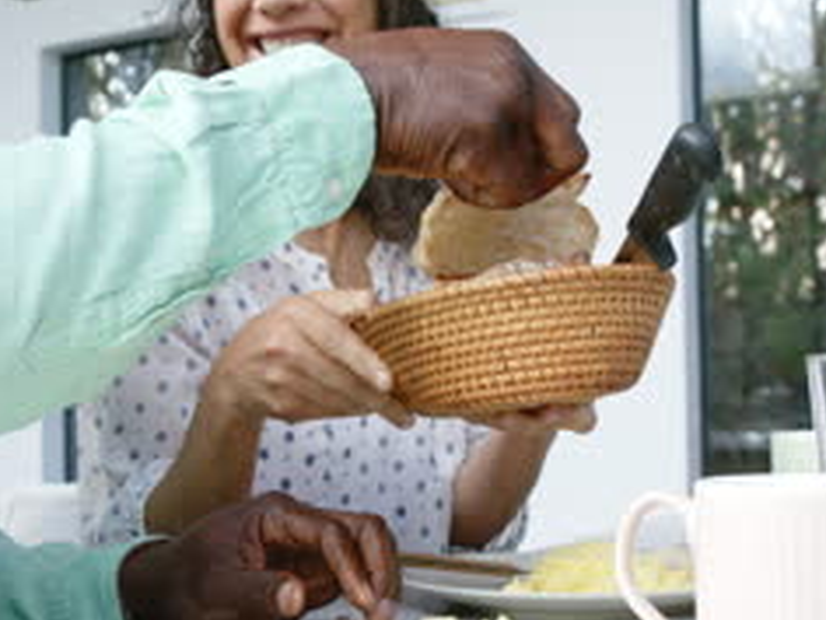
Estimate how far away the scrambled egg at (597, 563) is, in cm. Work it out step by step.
Edges: (506, 586), (691, 584)
True size ~ 14.6 cm
Size in pixels = sqrt((691 - 506)**2 + (586 - 584)**2) = 185 px
Focal length ~ 1370 px
Depth = focal length * true size / size in pixels = 1370 * 14.6 / 185 = 108.1 cm
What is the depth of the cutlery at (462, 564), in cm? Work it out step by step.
Edges: (399, 559), (525, 571)
True size ~ 11.3 cm
Size in pixels = sqrt((525 - 399)**2 + (571 - 559)**2) = 127 px
Depth = focal length * true size / size in pixels = 1370 * 11.3 / 127 = 121.9 cm
